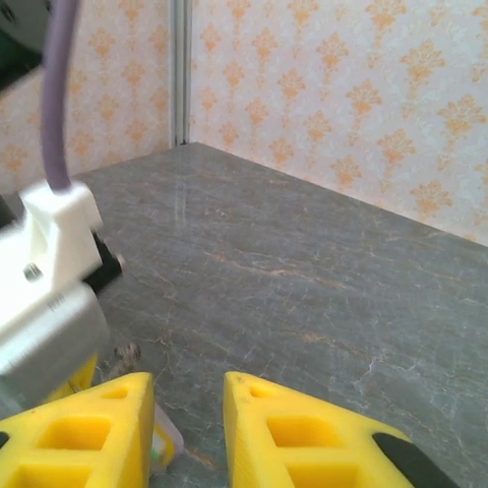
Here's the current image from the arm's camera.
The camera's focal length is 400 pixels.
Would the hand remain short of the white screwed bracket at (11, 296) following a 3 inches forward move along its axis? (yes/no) No.
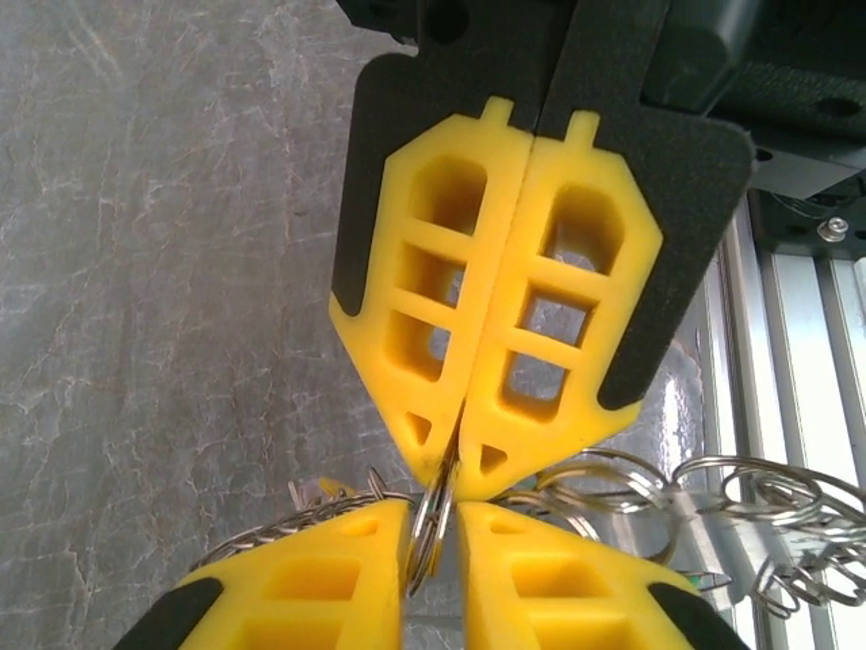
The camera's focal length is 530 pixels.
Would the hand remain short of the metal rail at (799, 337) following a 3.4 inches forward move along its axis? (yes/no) Yes.
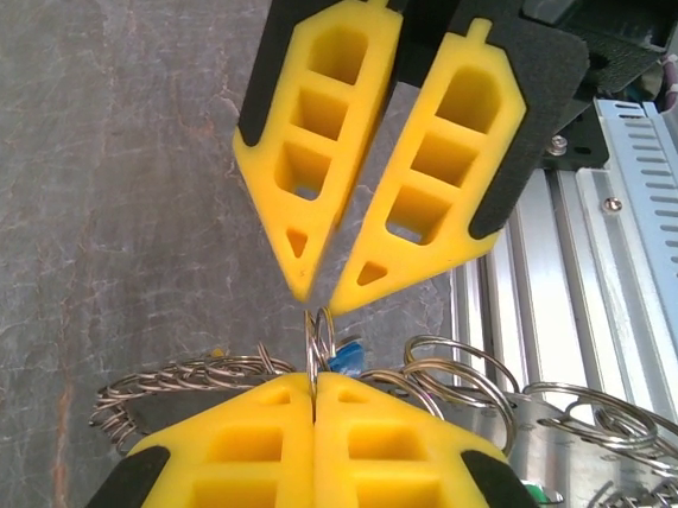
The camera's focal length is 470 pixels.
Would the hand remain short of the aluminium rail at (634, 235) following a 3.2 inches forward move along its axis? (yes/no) Yes.
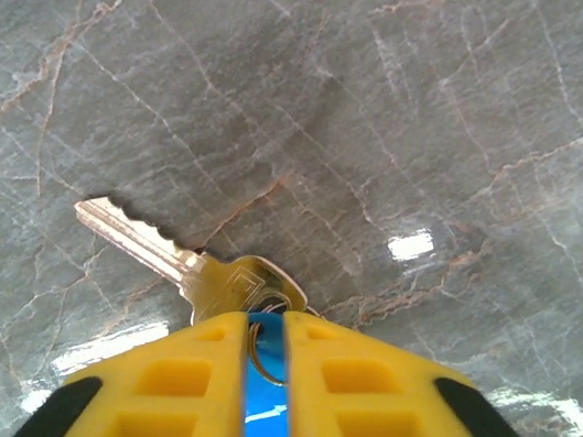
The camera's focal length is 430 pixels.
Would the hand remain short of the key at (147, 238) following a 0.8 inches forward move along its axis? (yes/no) No.
